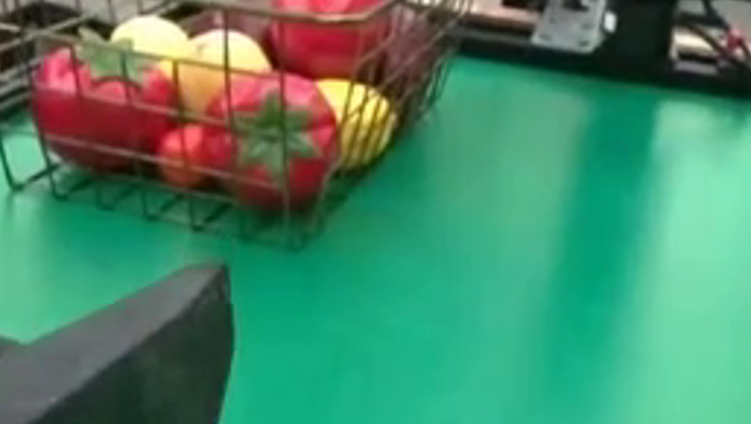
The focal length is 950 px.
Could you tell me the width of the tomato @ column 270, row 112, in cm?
approx. 6.5 centimeters

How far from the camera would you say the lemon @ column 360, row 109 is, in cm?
approx. 52.2 centimeters

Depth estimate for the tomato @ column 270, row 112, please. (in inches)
approx. 18.1 inches

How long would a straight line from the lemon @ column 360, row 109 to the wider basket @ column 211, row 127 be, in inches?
approx. 3.4 inches

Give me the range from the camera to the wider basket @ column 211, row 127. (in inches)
approx. 18.5 inches

